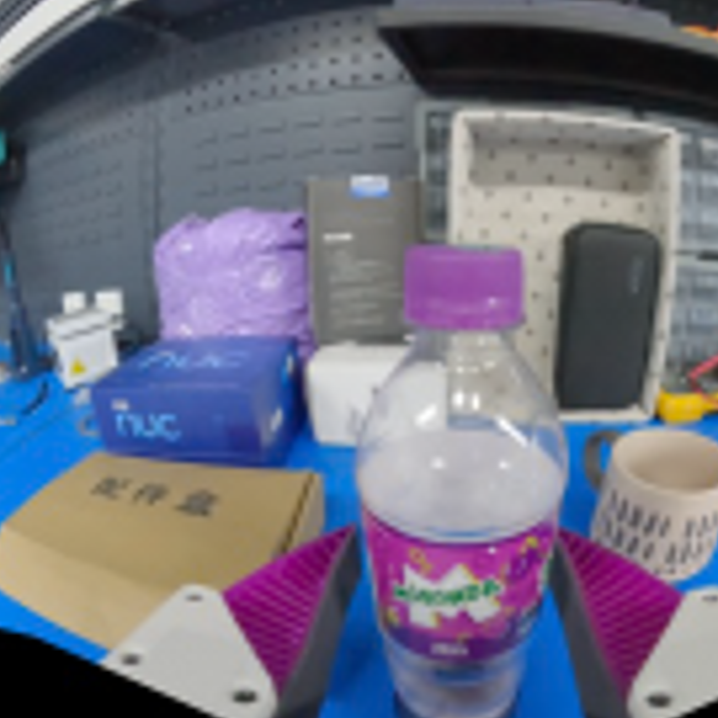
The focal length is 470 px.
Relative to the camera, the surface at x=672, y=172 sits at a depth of 37.9cm.
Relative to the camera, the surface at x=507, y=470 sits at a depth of 10.3cm.
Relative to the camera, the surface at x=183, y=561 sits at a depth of 24.4cm.
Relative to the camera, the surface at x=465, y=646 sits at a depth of 12.0cm.
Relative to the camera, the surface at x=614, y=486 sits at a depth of 26.2cm.
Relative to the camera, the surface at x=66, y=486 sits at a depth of 31.4cm.
